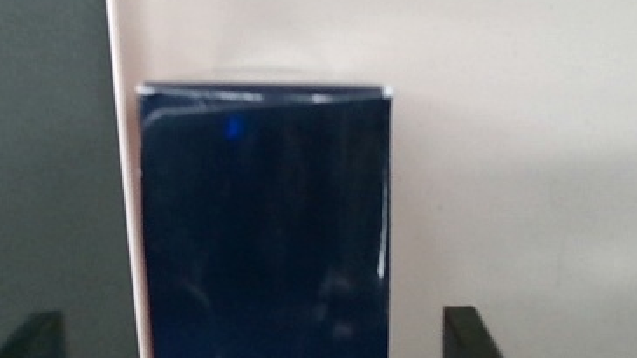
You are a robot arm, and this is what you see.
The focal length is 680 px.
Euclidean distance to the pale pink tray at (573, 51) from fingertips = 5.2 in
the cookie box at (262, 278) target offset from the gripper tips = right by 0.1 in; up by 0.1 in; forward by 0.5 in
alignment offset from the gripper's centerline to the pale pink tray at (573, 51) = right by 4.0 in; up by 2.2 in
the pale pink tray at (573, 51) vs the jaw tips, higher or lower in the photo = higher
